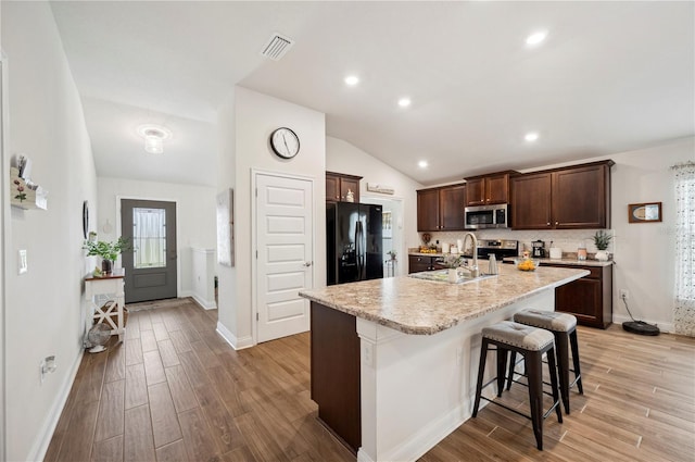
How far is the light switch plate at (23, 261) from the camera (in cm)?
154.3
